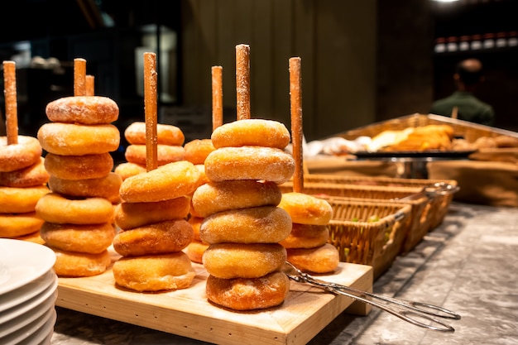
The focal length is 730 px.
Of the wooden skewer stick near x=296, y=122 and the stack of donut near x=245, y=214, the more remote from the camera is the wooden skewer stick.
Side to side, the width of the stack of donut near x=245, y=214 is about nine centimetres.
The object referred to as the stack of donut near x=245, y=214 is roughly nineteen centimetres long.
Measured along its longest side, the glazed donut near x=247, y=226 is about nine centimetres.
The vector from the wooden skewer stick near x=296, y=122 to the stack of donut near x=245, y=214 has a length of seventeen centimetres.
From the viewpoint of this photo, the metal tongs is eighty-three centimetres away.
